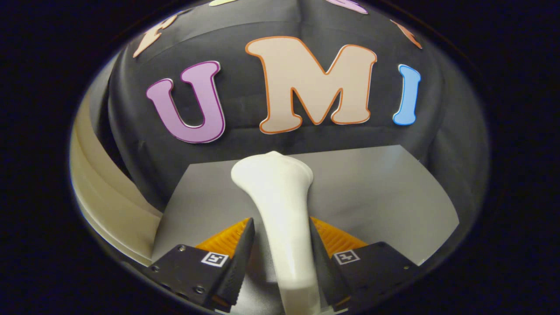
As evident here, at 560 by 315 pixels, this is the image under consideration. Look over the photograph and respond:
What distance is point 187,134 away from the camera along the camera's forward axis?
0.349 m

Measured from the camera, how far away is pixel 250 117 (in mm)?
332

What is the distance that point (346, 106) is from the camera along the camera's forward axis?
1.047 feet

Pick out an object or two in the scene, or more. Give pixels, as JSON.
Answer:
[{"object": "white garment steamer", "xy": [280, 205]}]

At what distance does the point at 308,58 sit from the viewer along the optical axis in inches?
9.06

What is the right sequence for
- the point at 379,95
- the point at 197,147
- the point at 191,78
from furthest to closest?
1. the point at 197,147
2. the point at 379,95
3. the point at 191,78

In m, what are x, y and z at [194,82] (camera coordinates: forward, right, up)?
(0.241, -0.222, 0.224)

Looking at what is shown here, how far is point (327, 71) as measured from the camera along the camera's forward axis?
0.826 ft

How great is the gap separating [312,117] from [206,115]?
28.2cm

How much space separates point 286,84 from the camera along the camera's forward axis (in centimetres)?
27.7

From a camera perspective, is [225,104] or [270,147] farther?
[270,147]

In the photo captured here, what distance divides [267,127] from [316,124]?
0.131 meters

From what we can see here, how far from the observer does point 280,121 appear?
34.5 centimetres

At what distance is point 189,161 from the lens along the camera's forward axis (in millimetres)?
426

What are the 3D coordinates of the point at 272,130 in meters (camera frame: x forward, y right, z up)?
(0.364, -0.030, 0.092)

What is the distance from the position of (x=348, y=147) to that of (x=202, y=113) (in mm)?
451

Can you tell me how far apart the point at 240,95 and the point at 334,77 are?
0.230 metres

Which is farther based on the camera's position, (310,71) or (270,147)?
(270,147)
